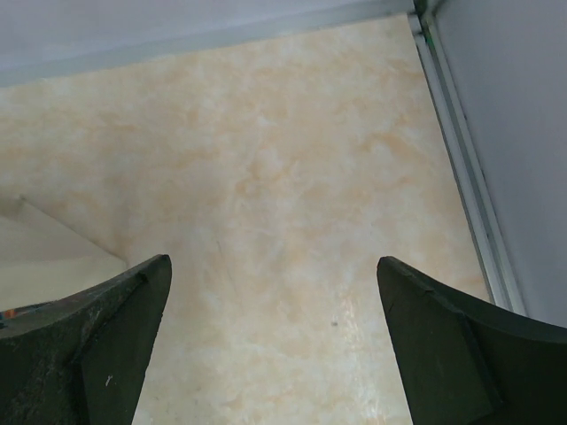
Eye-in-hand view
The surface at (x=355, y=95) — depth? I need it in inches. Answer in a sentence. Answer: I'd say 16.0 in.
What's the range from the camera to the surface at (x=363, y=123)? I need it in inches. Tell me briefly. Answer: 15.8 in or so.
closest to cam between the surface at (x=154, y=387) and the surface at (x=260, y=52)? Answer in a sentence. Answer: The surface at (x=154, y=387) is closer to the camera.
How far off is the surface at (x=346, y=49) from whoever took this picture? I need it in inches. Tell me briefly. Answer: Roughly 16.4 in from the viewpoint.
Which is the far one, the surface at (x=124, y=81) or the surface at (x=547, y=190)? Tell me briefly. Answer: Looks like the surface at (x=124, y=81).
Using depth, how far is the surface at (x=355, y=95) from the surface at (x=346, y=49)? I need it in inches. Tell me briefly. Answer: Somewhere around 2.4 in.
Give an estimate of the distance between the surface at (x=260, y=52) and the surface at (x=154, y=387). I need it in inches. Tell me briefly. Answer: About 15.4 in apart.
